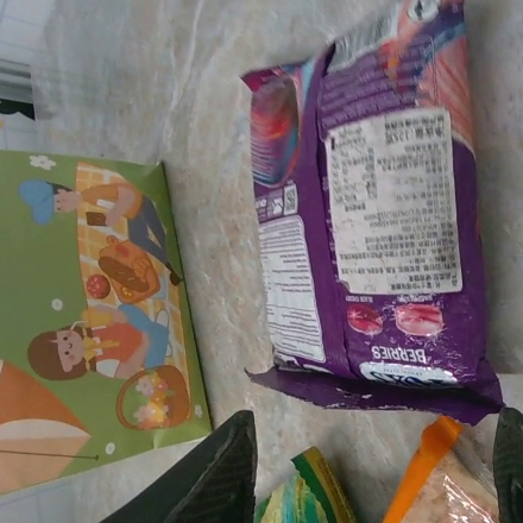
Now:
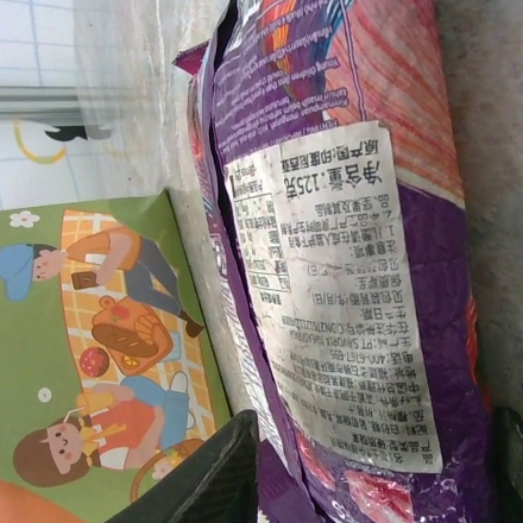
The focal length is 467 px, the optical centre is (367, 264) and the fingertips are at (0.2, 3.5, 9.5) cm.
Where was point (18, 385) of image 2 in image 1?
[37, 293]
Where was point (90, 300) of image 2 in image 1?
[99, 236]
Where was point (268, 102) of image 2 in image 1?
[378, 95]
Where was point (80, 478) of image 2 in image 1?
[78, 378]
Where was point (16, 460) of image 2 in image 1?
[29, 352]
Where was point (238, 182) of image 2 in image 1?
[342, 139]
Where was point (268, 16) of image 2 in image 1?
[386, 52]
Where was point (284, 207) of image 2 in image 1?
[382, 149]
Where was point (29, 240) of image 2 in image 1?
[48, 179]
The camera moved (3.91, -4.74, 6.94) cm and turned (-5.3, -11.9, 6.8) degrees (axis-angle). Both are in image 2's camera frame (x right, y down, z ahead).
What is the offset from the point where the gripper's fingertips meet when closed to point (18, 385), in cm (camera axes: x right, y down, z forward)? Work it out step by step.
Match in image 1: (37, 293)
Lens distortion: small
Without the rotation = (37, 293) rotated by (5.3, 11.9, -6.8) degrees = (169, 278)
Shift in x = 169 − 18 = 151 px
Pixels from centre = 169 − 367 = -198 px
Depth = (focal length × move right − pixels from centre × move ahead) / shift = (467 × 3.91 − (-198) × 6.94) / 151 = (1825.97 − (-1374.12)) / 151 = 3200.09 / 151 = 21.2 cm
Right of the camera ≈ -16.1 cm
Down from the camera ≈ 5.6 cm
Offset = (right, down, depth) − fingertips = (-16.1, 5.6, 21.2) − (0.2, 3.5, 9.5) = (-16.3, 2.1, 11.7) cm
Between the fingers? no
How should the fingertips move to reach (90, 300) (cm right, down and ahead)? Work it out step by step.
Match in image 1: (99, 236)
Lens distortion: small
Without the rotation = (99, 236) rotated by (5.3, 11.9, -6.8) degrees = (211, 221)
Shift in x = 211 − 90 = 121 px
Pixels from centre = 211 − 367 = -156 px
Depth = (focal length × move right − pixels from centre × move ahead) / shift = (467 × 3.91 − (-156) × 6.94) / 121 = (1825.97 − (-1082.64)) / 121 = 2908.61 / 121 = 24.0 cm
Right of the camera ≈ -14.4 cm
Down from the camera ≈ 1.8 cm
Offset = (right, down, depth) − fingertips = (-14.4, 1.8, 24.0) − (0.2, 3.5, 9.5) = (-14.6, -1.7, 14.5) cm
Between the fingers? no
